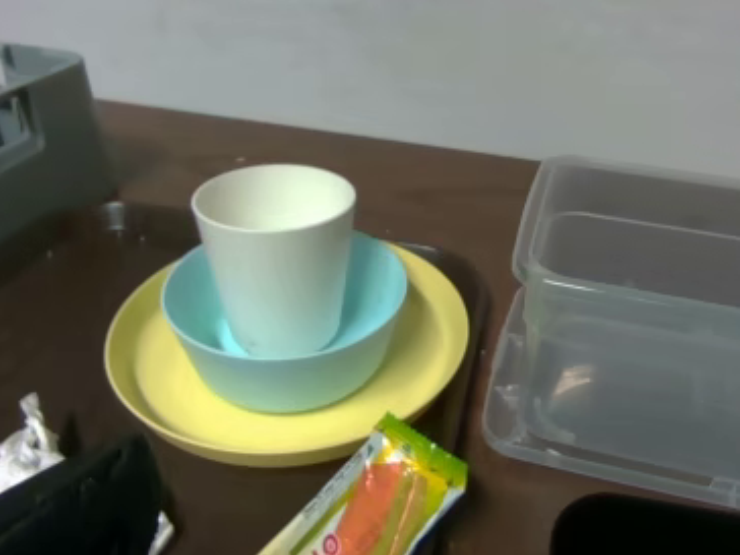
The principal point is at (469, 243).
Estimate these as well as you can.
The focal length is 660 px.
**Question:** Suppose the fingertips of the gripper sit at the origin. Along the camera axes, x right, y up, z forward, where is the small white cup, in cm?
**Answer:** (-10.1, 5.3, 25.0)

**Question:** Find x, y, z, in cm, such that the snack wrapper is at the fingertip point plus (x, y, z) along the camera axes x right, y up, z forward.
**Answer:** (-4.9, -8.0, 15.0)

